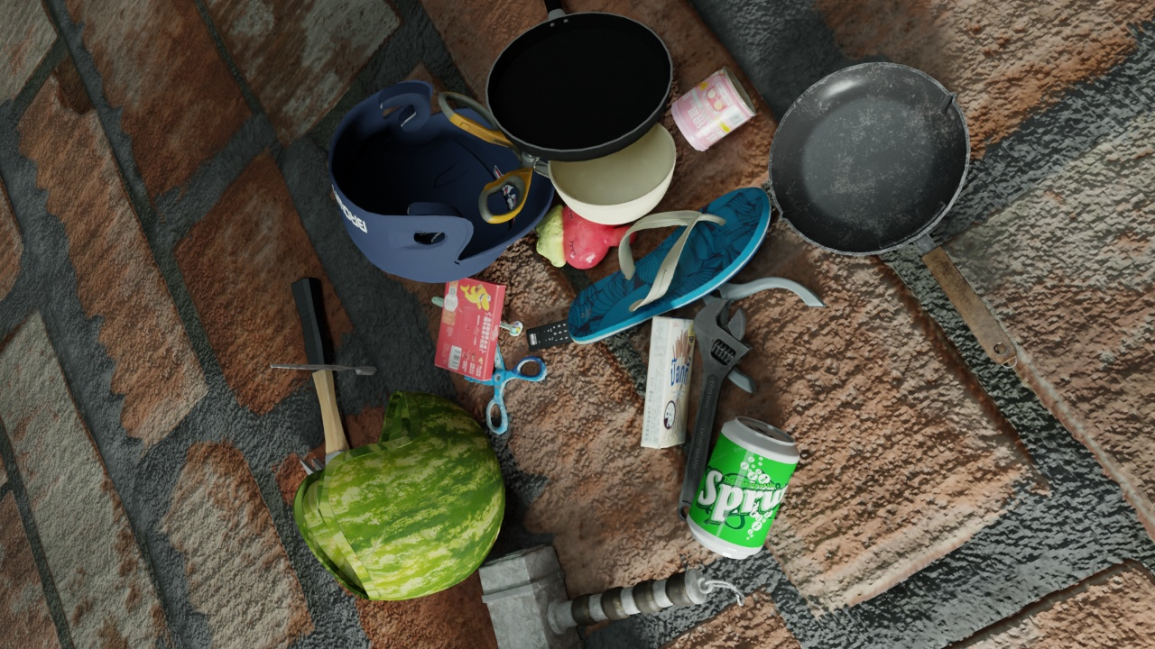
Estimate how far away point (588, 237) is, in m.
1.02
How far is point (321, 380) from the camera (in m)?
1.25
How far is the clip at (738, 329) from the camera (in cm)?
93.9
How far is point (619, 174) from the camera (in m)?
0.96
